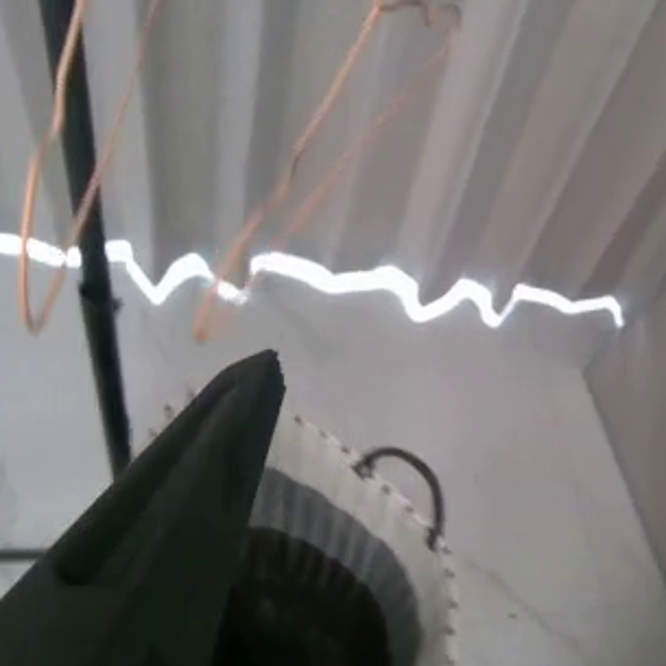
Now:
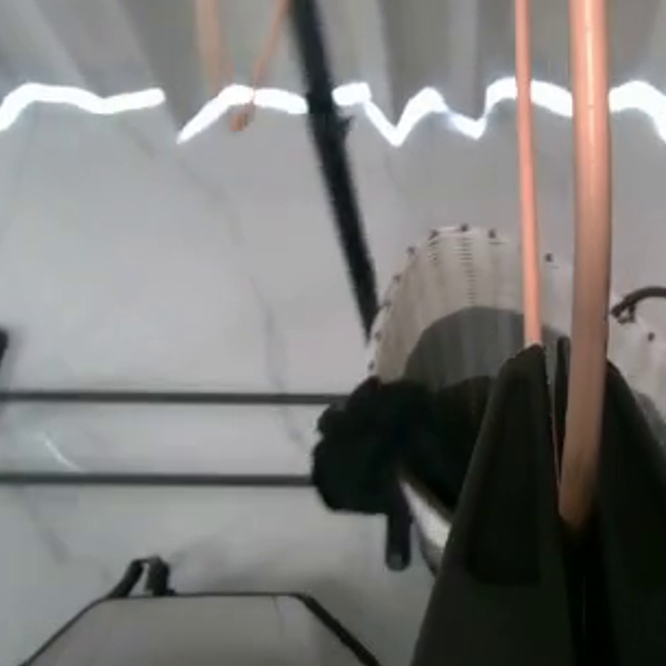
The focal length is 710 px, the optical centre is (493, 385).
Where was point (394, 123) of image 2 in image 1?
[154, 283]
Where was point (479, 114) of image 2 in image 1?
[243, 282]
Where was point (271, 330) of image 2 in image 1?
[0, 482]
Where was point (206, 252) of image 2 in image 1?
out of view
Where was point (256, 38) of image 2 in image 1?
[15, 191]
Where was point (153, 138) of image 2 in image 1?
out of view
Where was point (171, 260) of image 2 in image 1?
out of view
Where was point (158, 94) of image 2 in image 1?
out of view
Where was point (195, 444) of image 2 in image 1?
out of view
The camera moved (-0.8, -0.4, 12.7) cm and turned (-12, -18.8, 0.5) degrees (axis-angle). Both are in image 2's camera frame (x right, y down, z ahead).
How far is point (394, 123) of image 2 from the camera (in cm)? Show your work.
In image 1: (154, 283)
Lens distortion: small
Corrected for the turn = (154, 283) rotated by (12, 18.8, -0.5) degrees = (399, 143)
Parallax in y = 143 − 123 = 20 px
Pixels from centre = 143 − 385 = -242 px
Depth = (focal length × move down − pixels from centre × move ahead) / parallax = (710 × (-0.4) − (-242) × 12.7) / 20 = (-284 − (-3073.4)) / 20 = 2789.4 / 20 = 139.5 cm
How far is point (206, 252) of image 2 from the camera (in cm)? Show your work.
In image 1: out of view, so can't triangulate
Estimated depth ≈ 128.0 cm
